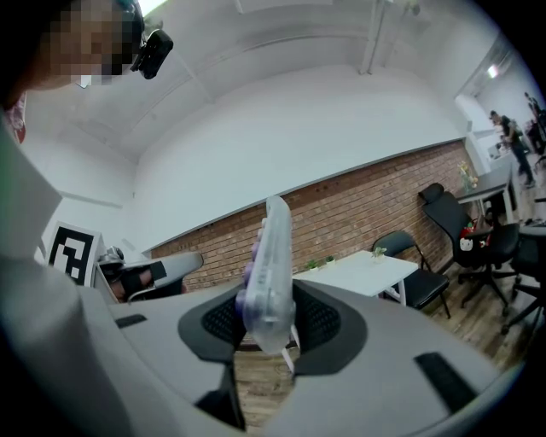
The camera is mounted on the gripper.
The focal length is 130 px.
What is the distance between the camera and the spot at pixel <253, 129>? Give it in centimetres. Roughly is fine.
110 cm.
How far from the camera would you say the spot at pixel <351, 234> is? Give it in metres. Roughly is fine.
0.96 m.
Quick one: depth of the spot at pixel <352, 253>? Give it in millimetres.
942 mm.
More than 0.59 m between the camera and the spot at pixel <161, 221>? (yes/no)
Yes.
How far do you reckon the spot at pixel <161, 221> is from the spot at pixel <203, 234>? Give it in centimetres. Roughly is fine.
57 cm.
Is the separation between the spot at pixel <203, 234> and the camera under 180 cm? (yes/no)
Yes.
